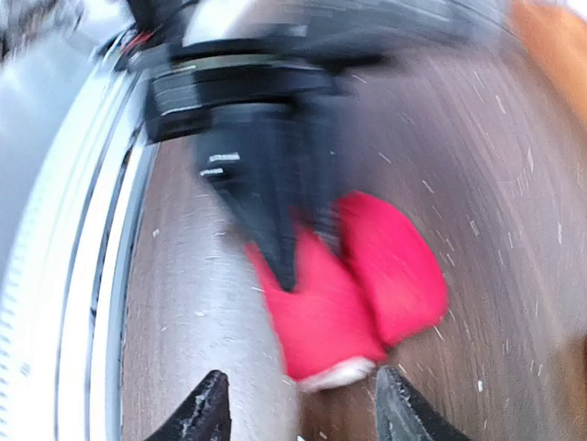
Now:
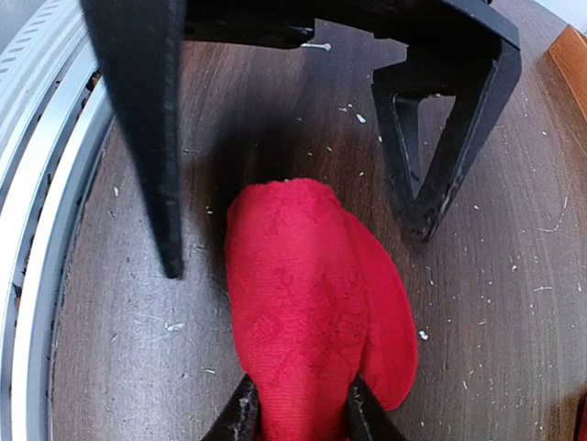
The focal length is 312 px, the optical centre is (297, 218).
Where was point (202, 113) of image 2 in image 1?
hidden
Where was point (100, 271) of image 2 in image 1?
[152, 285]
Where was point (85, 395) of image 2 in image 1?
[146, 372]
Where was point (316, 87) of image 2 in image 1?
hidden
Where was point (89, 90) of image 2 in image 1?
[125, 166]
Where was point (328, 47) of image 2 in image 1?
hidden
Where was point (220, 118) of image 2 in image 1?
hidden
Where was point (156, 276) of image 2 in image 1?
[190, 281]
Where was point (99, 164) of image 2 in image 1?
[142, 216]
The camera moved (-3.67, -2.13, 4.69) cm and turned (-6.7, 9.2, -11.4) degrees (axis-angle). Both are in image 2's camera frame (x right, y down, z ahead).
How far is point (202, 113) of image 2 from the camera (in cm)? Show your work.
Match in image 1: hidden, so can't triangulate
Depth ≈ 14.4 cm
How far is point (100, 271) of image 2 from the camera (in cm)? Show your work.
Match in image 1: (152, 285)
Lens distortion: too large to triangulate
Depth ≈ 11.0 cm
